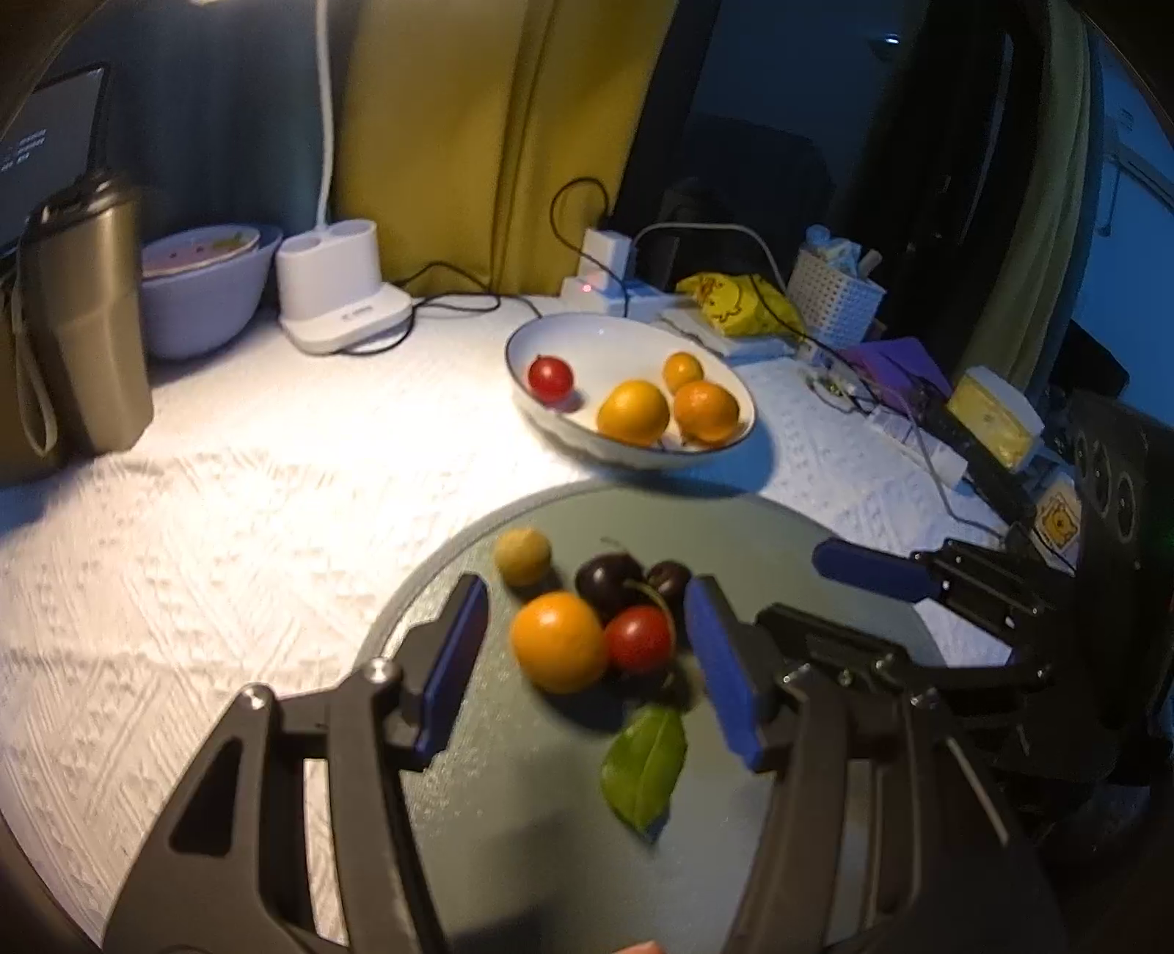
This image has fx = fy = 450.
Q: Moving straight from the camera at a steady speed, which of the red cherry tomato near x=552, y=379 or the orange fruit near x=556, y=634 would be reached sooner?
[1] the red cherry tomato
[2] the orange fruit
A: [2]
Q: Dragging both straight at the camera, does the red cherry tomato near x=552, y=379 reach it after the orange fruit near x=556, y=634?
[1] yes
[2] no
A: [1]
